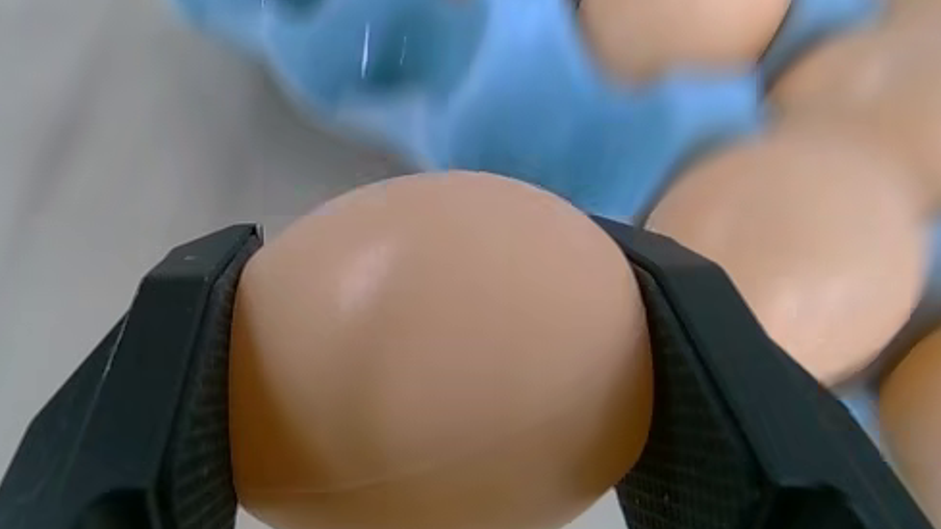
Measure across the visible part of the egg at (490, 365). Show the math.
Actual size: about 4.1 cm
Edges: (230, 383), (649, 355)
Apparent size = sqrt((649 - 230)^2 + (383 - 355)^2) = 420 px
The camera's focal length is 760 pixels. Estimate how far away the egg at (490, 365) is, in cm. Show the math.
Depth = focal length * actual size / apparent size = 760 * 4.1 / 420 = 7.4 cm
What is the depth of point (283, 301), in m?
0.076
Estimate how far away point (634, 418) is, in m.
0.073
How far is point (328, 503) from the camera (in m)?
0.071
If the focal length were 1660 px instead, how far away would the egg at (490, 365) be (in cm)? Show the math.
Depth = focal length * actual size / apparent size = 1660 * 4.1 / 420 = 16.2 cm
